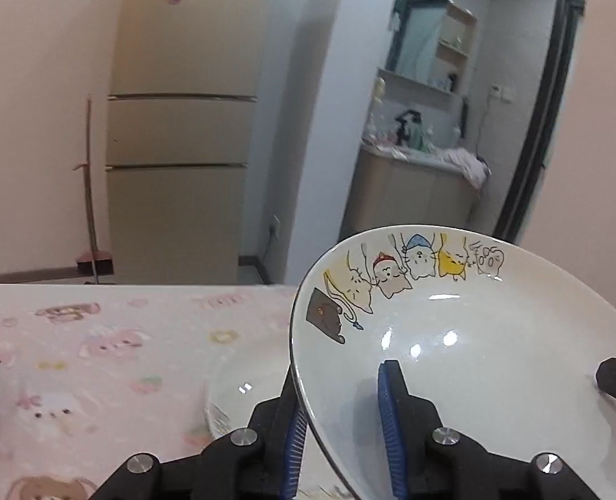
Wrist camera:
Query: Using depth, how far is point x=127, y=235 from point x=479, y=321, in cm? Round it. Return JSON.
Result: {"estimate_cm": 128}
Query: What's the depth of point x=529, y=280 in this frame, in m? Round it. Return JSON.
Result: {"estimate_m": 0.19}
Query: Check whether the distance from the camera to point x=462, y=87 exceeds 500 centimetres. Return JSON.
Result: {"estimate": false}
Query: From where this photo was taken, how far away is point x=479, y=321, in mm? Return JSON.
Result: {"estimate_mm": 175}
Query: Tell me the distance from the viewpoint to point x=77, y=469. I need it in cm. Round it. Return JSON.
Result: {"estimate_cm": 21}
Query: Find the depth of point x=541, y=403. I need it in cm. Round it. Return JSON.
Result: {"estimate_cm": 13}
